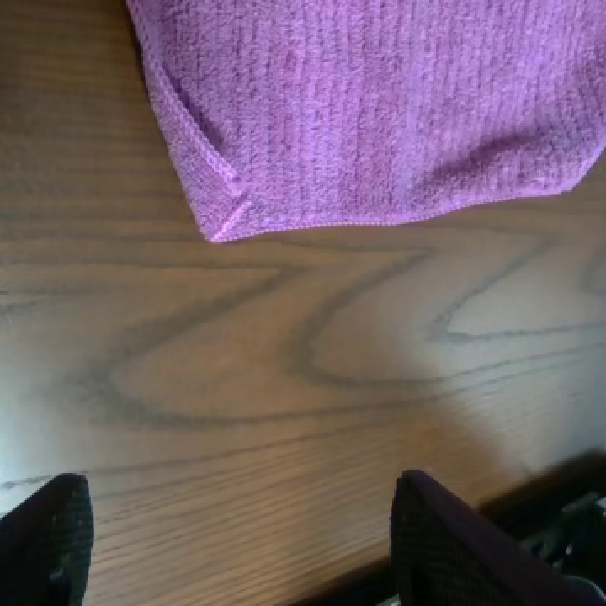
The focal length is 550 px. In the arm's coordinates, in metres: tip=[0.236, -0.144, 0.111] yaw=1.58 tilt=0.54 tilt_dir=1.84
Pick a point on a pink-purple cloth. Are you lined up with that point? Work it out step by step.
Pink-purple cloth: pixel (359, 111)
Where the gripper would land: (59, 303)
Gap right in the image ≈ 0.126 m
Gap up in the image ≈ 0.067 m
Image right, in the arm's axes = (cos(yaw), sin(yaw)) = (cos(1.58), sin(1.58)) = (-0.009, 1.000)
Image up, in the arm's axes = (-sin(yaw), cos(yaw)) = (-1.000, -0.009)
Move = gap right × image right + gap up × image up = 0.126 × (-0.009, 1.000) + 0.067 × (-1.000, -0.009) = (-0.068, 0.125) m
Goal = tip + move = (0.236, -0.144) + (-0.068, 0.125) = (0.168, -0.019) m
Length of the move = √((-0.068)² + 0.125²) = 0.142 m
Lined up (within 0.02 m)? 0.142 ≥ 0.02, so no
